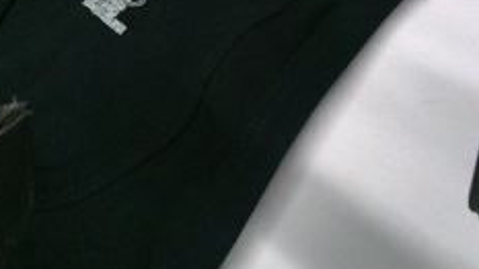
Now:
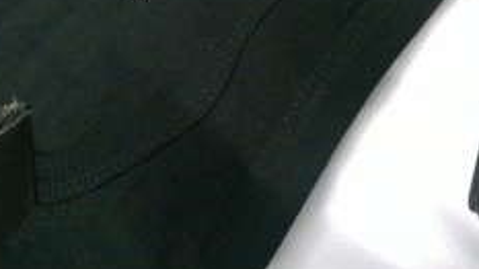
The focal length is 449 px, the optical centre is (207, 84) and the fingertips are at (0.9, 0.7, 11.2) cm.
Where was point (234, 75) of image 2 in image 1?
[202, 101]
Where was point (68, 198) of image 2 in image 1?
[66, 204]
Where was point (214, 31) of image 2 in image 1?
[187, 65]
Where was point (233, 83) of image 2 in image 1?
[202, 107]
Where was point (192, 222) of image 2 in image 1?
[168, 222]
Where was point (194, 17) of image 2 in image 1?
[170, 52]
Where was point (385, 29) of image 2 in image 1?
[321, 64]
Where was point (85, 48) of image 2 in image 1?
[79, 78]
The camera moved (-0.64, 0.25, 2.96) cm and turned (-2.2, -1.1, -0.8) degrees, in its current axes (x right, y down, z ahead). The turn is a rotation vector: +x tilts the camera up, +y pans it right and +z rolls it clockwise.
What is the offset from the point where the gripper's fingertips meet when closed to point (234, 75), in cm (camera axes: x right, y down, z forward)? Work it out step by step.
Same point in image 1: (202, 101)
Lens distortion: small
With the camera's turn undone = (202, 101) rotated by (2.2, 1.1, 0.8) degrees = (211, 84)
Parallax in x = 211 − 234 = -23 px
Pixels from centre = 211 − 207 = 4 px
Depth = (focal length × move right − pixels from centre × move ahead) / parallax = (449 × (-0.64) − 4 × 2.96) / (-23) = (-287.36 − 11.84) / (-23) = -299.2 / (-23) = 13.0 cm
Right of the camera = (x − centre x) × depth / focal length = (234 − 207) × 13.0 / 449 = 0.8 cm
Down from the camera = (y − centre y) × depth / focal length = (75 − 84) × 13.0 / 449 = -0.3 cm
From the fingertips = (right, down, depth) − fingertips = (0.8, -0.3, 13.0) − (0.9, 0.7, 11.2) = (-0.1, -1.0, 1.8) cm
Would closing now pinch that exact spot? no
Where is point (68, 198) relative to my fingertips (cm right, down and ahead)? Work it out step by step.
Same point in image 1: (66, 204)
Lens distortion: small
With the camera's turn undone = (66, 204) rotated by (2.2, 1.1, 0.8) degrees = (75, 183)
Parallax in y = 183 − 198 = -15 px
Pixels from centre = 183 − 84 = 99 px
Depth = (focal length × move down − pixels from centre × move ahead) / parallax = (449 × 0.25 − 99 × 2.96) / (-15) = (112.25 − 293.04) / (-15) = -180.79 / (-15) = 12.1 cm
Right of the camera = (x − centre x) × depth / focal length = (68 − 207) × 12.1 / 449 = -3.7 cm
Down from the camera = (y − centre y) × depth / focal length = (198 − 84) × 12.1 / 449 = 3.1 cm
From the fingertips = (right, down, depth) − fingertips = (-3.7, 3.1, 12.1) − (0.9, 0.7, 11.2) = (-4.6, 2.4, 0.9) cm
Would closing now pinch that exact spot? no
